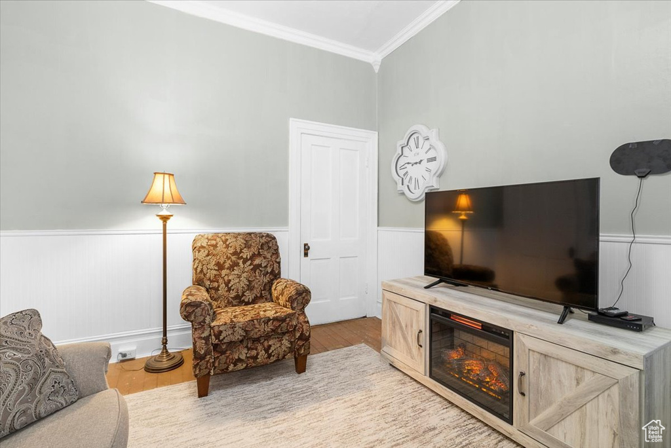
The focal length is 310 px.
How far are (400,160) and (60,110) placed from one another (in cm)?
298

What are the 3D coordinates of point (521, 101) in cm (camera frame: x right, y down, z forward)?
(134, -88, 223)

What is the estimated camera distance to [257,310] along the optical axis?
7.52ft

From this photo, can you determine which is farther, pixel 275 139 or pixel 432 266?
pixel 275 139

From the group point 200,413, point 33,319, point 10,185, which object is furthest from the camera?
point 10,185

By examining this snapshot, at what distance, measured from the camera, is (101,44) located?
2.54 metres

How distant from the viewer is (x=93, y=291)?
255 cm

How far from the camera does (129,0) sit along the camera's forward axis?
2.62 metres

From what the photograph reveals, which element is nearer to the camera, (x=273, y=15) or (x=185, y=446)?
(x=185, y=446)

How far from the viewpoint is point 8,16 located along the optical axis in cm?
231

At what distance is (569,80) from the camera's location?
6.45 ft

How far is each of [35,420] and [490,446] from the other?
6.43ft

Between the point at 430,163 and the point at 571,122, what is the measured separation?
3.74 ft

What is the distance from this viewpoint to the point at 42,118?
7.83 ft

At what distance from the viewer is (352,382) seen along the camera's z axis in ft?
7.30

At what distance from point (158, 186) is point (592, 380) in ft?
9.30

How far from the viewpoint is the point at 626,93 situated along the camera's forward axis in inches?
67.9

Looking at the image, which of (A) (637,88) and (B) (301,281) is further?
(B) (301,281)

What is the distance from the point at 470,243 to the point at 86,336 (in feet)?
10.1

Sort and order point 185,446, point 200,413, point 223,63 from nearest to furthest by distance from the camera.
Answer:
point 185,446
point 200,413
point 223,63

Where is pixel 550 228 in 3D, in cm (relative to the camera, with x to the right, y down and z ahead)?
(114, 3, 166)

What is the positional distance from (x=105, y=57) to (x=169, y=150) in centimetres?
85

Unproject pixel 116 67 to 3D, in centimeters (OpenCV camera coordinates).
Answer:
(-182, -131, 259)
